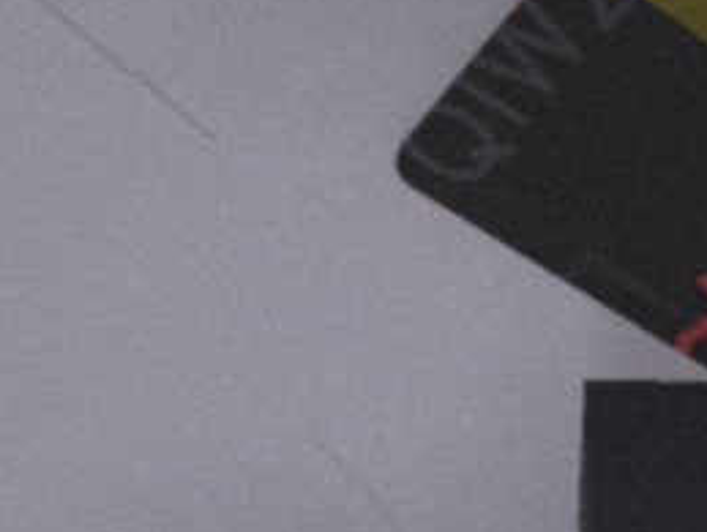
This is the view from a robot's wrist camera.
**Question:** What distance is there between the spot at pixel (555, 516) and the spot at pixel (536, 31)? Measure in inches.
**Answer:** 2.5 inches or so.

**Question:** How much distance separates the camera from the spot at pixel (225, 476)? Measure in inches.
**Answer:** I'd estimate 6.6 inches.

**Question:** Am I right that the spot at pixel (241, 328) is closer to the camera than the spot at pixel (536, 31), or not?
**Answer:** no

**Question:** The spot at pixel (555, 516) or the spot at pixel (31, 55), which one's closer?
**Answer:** The spot at pixel (31, 55) is the nearer one.

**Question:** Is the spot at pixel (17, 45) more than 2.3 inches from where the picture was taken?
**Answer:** yes

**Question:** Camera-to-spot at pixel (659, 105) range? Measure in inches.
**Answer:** 5.1 inches.

